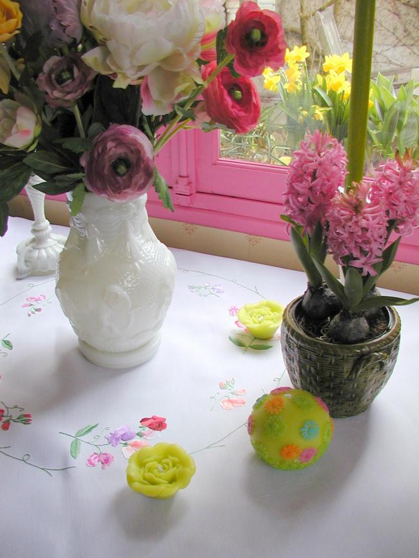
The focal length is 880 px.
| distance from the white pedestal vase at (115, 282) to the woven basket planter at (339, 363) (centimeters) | 26.9 |
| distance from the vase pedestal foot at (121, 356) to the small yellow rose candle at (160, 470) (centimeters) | 20.2 |
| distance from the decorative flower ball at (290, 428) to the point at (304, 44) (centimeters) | 60.8 |
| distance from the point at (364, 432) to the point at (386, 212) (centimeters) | 25.3 |
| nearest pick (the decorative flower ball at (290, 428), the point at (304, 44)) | decorative flower ball at (290, 428) |
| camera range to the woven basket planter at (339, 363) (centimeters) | 93.3 |
